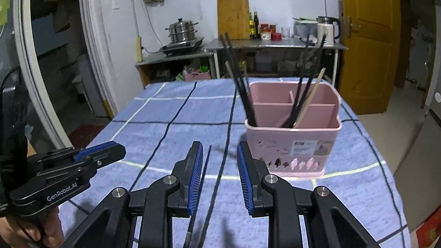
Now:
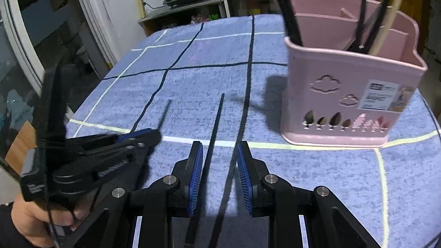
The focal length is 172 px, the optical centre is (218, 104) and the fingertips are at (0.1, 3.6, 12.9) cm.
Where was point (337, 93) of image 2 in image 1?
[275, 148]
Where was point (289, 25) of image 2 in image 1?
[247, 112]
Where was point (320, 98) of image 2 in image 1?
[265, 151]
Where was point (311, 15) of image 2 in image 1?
[263, 104]
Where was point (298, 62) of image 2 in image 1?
[250, 134]
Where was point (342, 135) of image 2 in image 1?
[285, 171]
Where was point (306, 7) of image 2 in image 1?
[263, 94]
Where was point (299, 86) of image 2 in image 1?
[252, 145]
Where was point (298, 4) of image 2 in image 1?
[258, 92]
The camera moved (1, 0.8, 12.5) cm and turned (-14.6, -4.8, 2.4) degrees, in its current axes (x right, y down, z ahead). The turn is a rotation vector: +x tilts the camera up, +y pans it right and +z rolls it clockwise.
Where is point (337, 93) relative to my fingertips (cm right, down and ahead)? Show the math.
Same point in image 1: (275, 148)
Lens distortion: too large to triangulate
Depth ≈ 11.4 cm
Right of the camera ≈ 9.7 cm
Down from the camera ≈ -0.9 cm
Offset = (right, down, depth) - fingertips = (9.7, -0.9, 11.4) - (0.1, 3.6, 12.9) = (9.6, -4.5, -1.5) cm
Between the fingers? no
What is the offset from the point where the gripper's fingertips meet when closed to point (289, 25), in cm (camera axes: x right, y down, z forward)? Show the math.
Same point in image 1: (247, 112)
Lens distortion: too large to triangulate
Depth ≈ 11.1 cm
Right of the camera ≈ 5.3 cm
Down from the camera ≈ -5.9 cm
Offset = (right, down, depth) - fingertips = (5.3, -5.9, 11.1) - (0.1, 3.6, 12.9) = (5.2, -9.5, -1.8) cm
Between the fingers? no
